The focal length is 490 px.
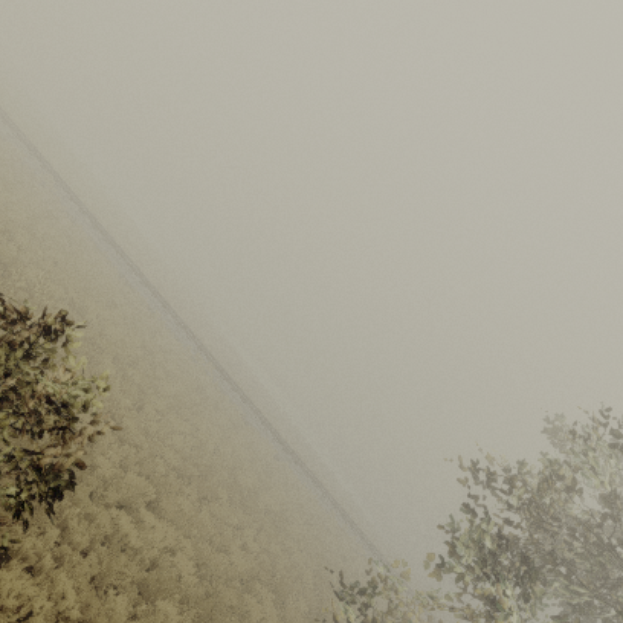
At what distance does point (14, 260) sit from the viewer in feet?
45.4

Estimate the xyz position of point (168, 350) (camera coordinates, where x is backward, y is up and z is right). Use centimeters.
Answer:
(-2426, -191, -728)

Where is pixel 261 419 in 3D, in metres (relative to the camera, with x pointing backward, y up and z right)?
(-31.85, -6.88, -3.36)

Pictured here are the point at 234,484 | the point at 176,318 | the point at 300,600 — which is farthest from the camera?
the point at 176,318

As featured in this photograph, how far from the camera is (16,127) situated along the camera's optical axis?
1092 inches

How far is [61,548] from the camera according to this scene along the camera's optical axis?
314 inches

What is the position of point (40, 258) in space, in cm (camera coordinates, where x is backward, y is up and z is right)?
(-1597, 181, -929)

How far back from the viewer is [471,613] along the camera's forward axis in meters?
9.15

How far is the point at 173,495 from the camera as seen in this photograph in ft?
40.0

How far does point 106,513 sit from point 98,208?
103 feet

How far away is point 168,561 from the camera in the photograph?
1058 centimetres

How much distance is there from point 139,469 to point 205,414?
935 centimetres

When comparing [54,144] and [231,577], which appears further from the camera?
[54,144]

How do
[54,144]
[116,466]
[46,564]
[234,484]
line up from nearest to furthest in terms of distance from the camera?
[46,564] → [116,466] → [234,484] → [54,144]

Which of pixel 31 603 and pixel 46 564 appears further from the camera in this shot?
pixel 46 564

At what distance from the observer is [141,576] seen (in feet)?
30.1

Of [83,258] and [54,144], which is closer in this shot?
[83,258]

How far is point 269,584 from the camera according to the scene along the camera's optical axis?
14.0 meters

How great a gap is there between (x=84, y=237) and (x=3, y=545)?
68.9 ft
